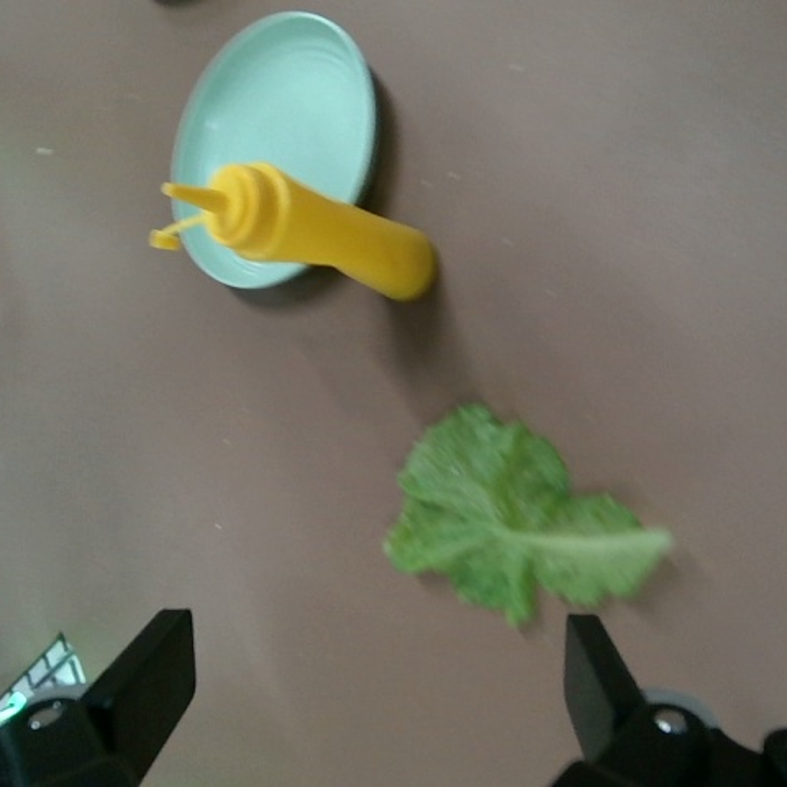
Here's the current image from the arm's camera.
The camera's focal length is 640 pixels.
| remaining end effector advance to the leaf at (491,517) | 18.6 cm |
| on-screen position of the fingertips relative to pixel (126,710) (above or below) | above |
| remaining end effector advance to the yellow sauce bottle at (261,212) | 13.9 cm |
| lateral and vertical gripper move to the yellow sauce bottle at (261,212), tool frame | left: 6.3 cm, up: 12.8 cm |
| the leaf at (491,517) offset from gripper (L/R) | right: 4.8 cm |
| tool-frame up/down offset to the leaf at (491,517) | down: 2.9 cm |
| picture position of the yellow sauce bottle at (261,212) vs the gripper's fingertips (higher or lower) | higher |
